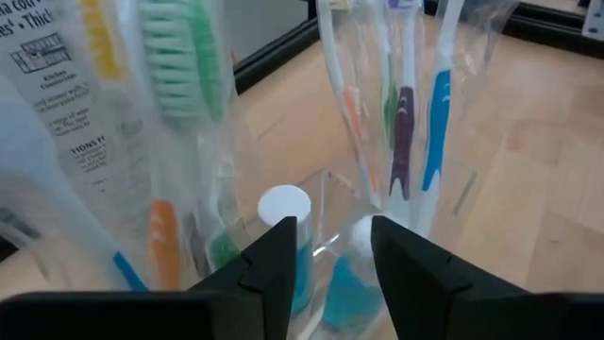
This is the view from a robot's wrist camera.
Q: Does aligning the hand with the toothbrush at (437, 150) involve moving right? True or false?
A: True.
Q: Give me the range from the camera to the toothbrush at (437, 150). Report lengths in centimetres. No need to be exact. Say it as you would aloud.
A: Fifteen centimetres.
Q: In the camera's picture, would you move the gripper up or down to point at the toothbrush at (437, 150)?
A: Up.
